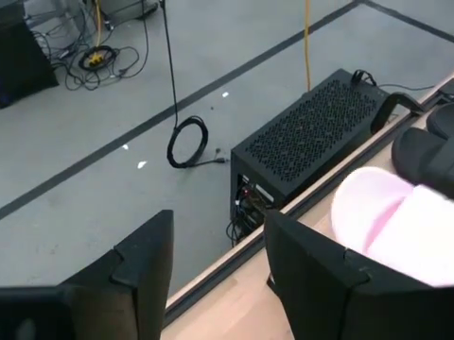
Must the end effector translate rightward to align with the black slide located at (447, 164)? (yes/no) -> yes
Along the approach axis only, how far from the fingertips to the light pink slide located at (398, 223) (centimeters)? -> 14.8 centimeters more.
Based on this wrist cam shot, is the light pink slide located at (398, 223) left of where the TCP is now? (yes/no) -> no
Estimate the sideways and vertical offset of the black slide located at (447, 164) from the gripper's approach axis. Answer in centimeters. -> Move the gripper 32.1 centimeters right and 7.0 centimeters down.
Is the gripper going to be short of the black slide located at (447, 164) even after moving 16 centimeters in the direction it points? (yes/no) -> yes
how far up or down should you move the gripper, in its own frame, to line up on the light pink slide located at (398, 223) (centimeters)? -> You'd move 8.2 centimeters down.
